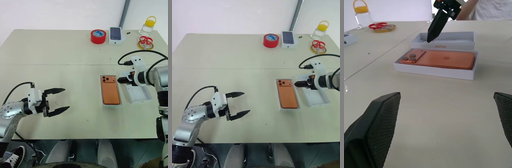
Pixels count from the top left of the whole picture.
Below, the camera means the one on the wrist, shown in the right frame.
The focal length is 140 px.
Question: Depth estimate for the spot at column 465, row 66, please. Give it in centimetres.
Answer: ~26.0 cm

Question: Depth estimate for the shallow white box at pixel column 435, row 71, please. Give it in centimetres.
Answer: ~27.6 cm

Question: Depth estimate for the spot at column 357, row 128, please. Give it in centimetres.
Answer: ~6.2 cm

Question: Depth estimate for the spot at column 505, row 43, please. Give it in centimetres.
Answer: ~38.0 cm

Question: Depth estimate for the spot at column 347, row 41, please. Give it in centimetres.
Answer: ~51.1 cm

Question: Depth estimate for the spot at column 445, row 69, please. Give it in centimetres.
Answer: ~26.3 cm

